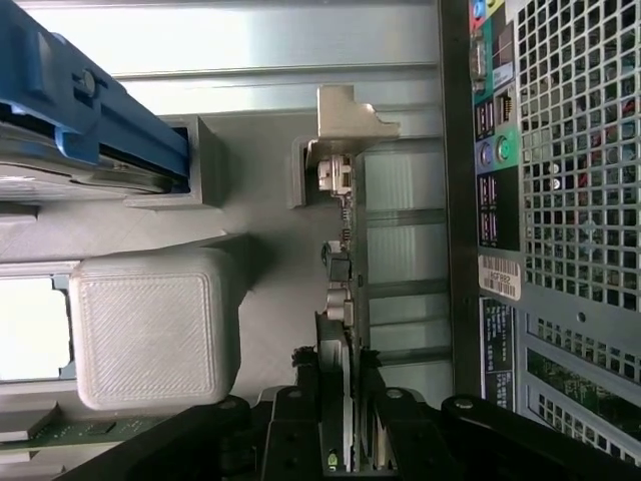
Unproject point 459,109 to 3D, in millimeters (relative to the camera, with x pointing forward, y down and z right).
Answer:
(198, -69, 71)

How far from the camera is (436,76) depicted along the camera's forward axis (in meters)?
0.212

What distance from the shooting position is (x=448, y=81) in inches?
7.77

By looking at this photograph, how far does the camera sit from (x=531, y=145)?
0.156 metres

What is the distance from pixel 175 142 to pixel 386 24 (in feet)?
0.438

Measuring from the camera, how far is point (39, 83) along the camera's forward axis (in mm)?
65

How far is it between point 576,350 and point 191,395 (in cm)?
14.0

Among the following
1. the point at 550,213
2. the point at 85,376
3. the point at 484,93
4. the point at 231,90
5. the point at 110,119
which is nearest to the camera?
the point at 85,376

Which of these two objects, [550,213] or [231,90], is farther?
[231,90]

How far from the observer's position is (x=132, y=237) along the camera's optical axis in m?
0.206

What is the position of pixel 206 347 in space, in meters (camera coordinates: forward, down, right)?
(0.071, 0.018, -0.020)

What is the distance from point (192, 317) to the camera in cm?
7.0

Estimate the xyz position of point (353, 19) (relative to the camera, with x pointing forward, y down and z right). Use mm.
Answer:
(209, -120, 18)

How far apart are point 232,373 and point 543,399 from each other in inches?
6.97

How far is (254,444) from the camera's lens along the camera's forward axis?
0.317 feet

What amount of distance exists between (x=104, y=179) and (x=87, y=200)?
0.317 ft

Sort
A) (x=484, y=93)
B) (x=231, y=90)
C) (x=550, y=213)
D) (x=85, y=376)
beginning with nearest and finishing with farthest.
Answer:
(x=85, y=376) → (x=550, y=213) → (x=484, y=93) → (x=231, y=90)

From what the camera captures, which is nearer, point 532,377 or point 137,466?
point 137,466

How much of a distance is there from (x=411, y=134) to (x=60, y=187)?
0.166m

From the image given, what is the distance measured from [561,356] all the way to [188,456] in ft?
0.489

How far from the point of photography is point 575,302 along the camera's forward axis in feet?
0.452

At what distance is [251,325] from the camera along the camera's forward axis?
213 mm

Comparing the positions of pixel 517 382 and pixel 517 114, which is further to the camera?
pixel 517 382
